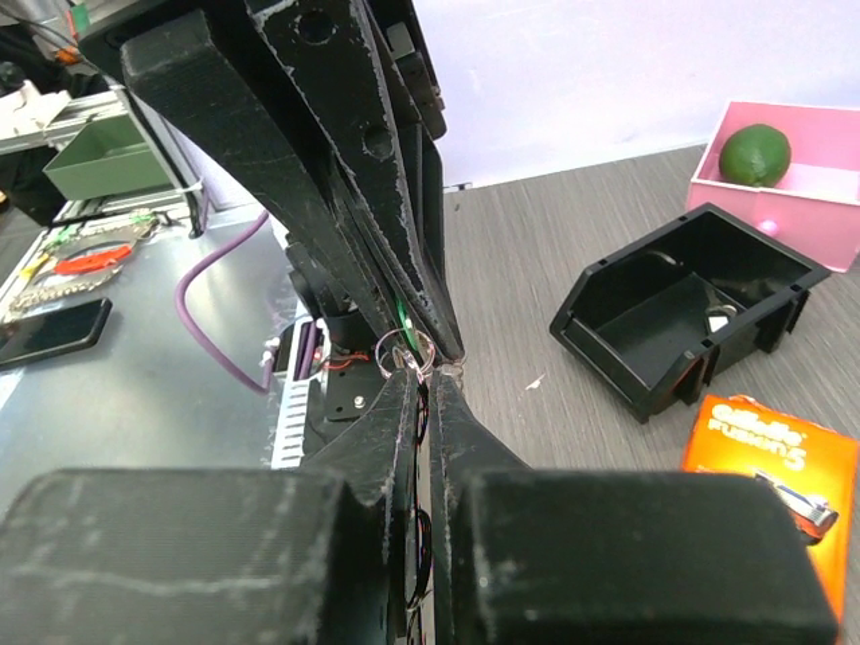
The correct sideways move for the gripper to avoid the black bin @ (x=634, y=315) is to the left.
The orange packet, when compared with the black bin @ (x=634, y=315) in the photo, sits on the right.
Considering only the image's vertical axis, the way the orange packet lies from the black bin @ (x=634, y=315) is down.
